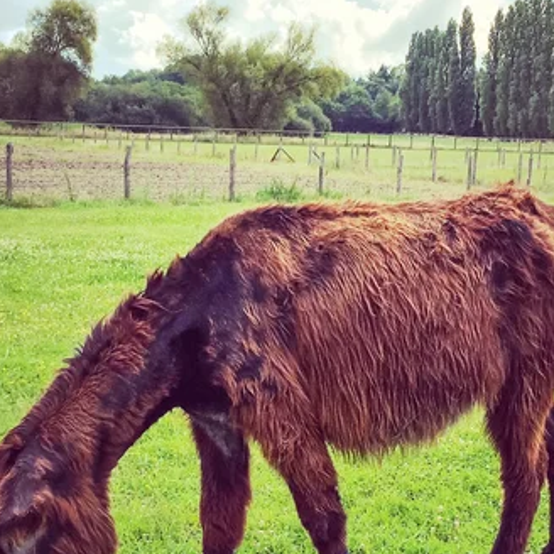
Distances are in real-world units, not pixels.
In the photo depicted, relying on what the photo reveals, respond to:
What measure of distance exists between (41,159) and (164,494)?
28355 mm

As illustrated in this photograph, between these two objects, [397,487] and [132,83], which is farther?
[132,83]

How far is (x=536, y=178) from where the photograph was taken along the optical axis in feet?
116

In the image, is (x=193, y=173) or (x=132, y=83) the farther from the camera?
(x=132, y=83)

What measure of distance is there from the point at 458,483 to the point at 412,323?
1.90 meters

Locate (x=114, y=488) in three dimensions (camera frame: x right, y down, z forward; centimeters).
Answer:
(-101, 131, 476)

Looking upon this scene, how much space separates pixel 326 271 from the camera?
11.7 feet

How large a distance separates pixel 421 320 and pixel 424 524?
152cm

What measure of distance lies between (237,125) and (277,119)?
340cm

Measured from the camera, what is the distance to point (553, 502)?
4.14 m

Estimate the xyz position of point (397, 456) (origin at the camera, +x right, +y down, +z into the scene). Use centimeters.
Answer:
(84, 125, 532)

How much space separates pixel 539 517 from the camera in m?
4.70

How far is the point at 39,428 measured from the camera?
118 inches

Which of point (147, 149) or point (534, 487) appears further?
point (147, 149)

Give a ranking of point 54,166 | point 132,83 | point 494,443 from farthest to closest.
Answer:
point 132,83 > point 54,166 > point 494,443

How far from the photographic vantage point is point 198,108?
6593cm

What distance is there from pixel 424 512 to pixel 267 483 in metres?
1.09

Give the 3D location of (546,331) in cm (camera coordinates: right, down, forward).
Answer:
(137, 28, 390)

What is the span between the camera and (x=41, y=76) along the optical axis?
49.8 m

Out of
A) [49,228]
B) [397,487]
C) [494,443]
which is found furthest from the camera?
[49,228]

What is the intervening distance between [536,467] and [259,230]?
1839 mm

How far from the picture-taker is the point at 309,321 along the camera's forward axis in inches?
136

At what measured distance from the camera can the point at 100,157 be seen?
112ft
